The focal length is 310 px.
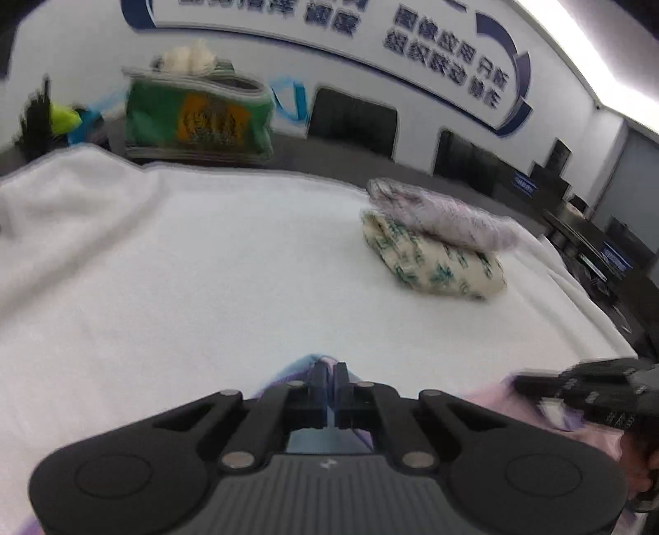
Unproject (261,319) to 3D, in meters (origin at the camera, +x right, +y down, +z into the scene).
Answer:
(-0.052, 0.017, 0.226)

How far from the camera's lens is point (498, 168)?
5.424ft

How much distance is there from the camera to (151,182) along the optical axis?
30.2cm

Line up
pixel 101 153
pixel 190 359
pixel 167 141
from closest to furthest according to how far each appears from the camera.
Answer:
pixel 190 359 < pixel 101 153 < pixel 167 141

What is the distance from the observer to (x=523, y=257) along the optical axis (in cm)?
57.7

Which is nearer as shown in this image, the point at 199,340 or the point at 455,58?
the point at 199,340

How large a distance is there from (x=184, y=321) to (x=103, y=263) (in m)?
0.100

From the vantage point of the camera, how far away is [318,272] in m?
0.296

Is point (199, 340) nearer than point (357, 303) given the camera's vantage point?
Yes

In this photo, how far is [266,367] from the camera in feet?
0.642

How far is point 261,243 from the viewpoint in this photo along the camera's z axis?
0.303m

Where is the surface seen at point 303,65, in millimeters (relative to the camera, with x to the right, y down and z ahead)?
(-205, -1801, 1886)

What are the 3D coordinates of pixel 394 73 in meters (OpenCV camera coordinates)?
(0.550, -1.903, 2.076)

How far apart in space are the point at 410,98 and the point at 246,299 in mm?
2792

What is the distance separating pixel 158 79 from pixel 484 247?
548mm

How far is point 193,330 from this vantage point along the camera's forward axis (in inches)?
7.75

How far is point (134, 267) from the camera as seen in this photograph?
219 mm

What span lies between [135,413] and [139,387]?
1.7 centimetres

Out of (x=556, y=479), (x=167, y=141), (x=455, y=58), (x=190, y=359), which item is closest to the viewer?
(x=556, y=479)

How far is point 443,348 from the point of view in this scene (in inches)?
10.60

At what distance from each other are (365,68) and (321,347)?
2.629 meters

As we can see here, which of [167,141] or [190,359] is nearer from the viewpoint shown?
[190,359]

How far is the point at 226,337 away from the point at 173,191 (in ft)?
0.779
